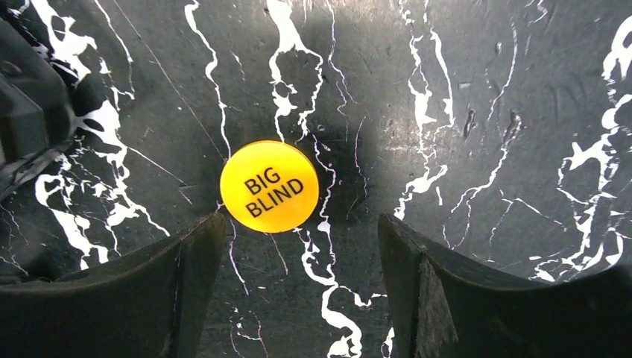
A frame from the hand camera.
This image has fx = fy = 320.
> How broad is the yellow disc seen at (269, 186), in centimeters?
5.0
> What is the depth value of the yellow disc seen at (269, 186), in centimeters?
16.3
